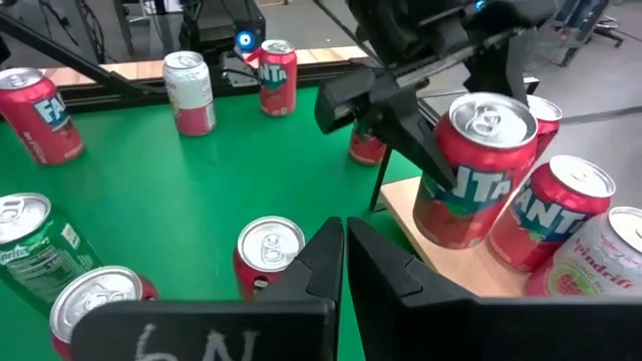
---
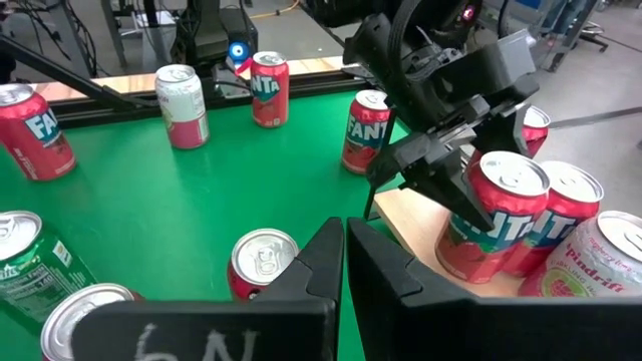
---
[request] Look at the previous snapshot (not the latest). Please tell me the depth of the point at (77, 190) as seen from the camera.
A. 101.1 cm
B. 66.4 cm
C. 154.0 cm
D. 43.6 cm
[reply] D
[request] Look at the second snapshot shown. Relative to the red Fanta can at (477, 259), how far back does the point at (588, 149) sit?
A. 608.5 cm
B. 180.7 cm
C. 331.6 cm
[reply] B
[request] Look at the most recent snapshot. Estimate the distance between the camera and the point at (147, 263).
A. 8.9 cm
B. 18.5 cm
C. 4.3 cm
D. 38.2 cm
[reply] D
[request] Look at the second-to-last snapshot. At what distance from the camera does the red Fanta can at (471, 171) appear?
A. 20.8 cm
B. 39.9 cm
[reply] A
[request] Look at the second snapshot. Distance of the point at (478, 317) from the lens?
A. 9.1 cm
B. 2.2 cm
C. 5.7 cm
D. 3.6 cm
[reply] D
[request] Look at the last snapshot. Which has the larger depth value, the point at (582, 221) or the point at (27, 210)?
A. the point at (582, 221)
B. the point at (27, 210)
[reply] B
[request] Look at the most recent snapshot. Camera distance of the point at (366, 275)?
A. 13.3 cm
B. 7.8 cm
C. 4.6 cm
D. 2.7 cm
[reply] B
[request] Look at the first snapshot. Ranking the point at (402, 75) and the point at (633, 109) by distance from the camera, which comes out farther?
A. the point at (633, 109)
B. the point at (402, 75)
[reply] A
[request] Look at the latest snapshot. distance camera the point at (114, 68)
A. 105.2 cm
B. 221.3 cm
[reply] B
